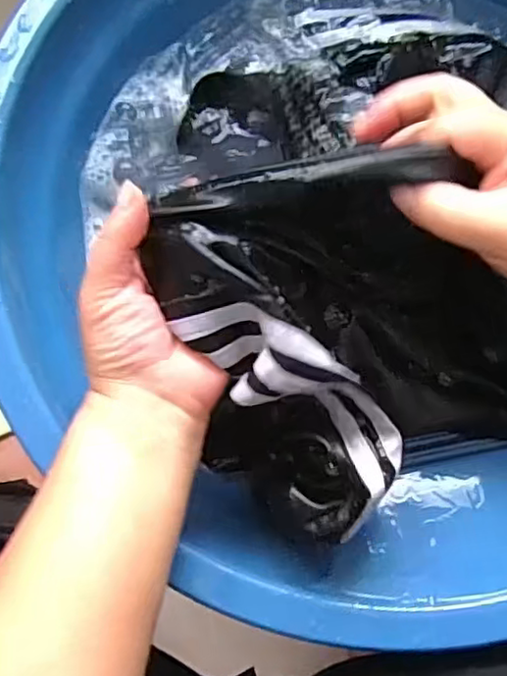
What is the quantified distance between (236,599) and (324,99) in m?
0.333

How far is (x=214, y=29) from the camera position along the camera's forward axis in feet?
1.575

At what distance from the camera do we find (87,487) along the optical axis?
0.286 metres

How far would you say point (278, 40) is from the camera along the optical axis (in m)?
0.475

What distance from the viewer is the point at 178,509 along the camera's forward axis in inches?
12.13

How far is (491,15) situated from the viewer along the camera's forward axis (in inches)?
18.81

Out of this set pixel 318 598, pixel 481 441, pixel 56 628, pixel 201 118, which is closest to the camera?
pixel 56 628

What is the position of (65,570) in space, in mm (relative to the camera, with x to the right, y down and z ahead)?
(-77, 95, 271)

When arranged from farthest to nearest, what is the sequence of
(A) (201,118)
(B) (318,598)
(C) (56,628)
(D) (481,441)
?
1. (A) (201,118)
2. (D) (481,441)
3. (B) (318,598)
4. (C) (56,628)

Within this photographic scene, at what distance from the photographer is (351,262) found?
351 millimetres

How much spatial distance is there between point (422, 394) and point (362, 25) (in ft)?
0.929

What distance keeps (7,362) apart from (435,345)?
238mm

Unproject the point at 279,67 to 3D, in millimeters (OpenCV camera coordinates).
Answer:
(19, -194, 471)

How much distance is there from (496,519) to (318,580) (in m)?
0.105

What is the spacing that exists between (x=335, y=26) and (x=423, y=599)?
1.286 ft

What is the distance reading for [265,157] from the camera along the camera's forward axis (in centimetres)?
46.2

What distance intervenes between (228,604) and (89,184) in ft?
0.933

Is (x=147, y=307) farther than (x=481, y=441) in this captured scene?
No

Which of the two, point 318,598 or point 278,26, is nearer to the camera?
point 318,598

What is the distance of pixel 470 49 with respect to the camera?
472 millimetres

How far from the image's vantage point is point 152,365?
0.304 metres

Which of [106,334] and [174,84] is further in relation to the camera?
[174,84]

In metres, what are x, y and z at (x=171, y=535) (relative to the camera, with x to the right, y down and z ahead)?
(-0.038, 0.092, 0.305)
